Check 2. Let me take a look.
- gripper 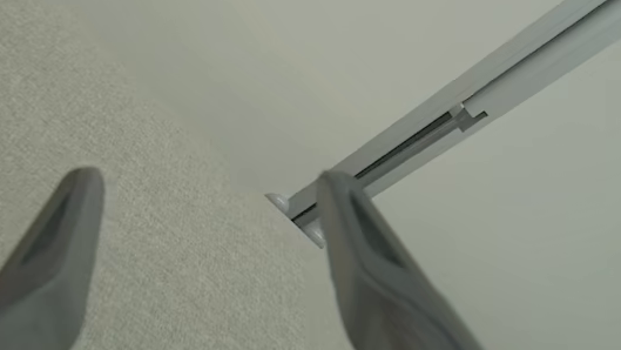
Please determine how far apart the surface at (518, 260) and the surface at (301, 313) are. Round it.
21 in
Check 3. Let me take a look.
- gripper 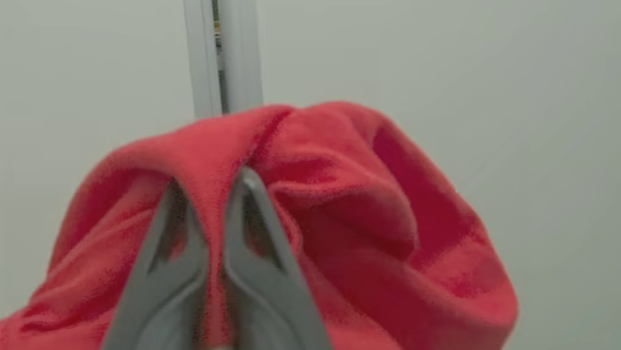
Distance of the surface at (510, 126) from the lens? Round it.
27 in
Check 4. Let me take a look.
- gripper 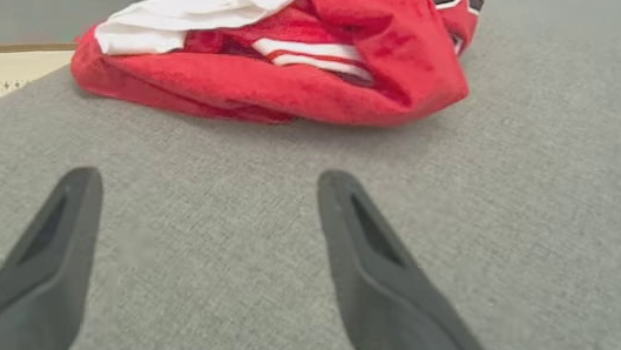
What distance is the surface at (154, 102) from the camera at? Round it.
10 in
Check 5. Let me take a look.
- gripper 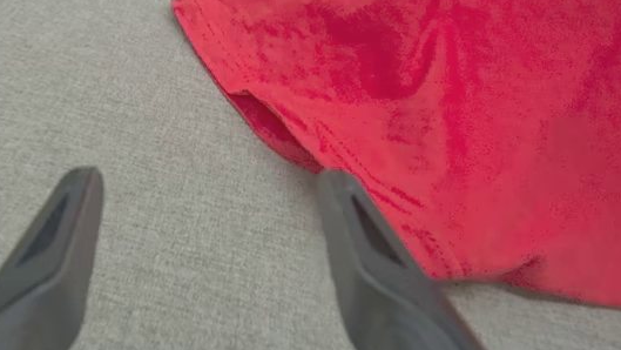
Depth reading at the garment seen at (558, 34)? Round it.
9 in
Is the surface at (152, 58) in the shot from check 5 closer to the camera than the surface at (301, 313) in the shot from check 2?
yes
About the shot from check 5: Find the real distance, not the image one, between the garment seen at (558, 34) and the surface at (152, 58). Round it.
7 in
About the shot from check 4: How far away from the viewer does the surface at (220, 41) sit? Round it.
10 in
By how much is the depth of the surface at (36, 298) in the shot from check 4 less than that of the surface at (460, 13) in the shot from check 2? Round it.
23 in
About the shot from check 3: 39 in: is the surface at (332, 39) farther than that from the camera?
no
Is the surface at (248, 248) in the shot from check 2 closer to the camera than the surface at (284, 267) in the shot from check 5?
no
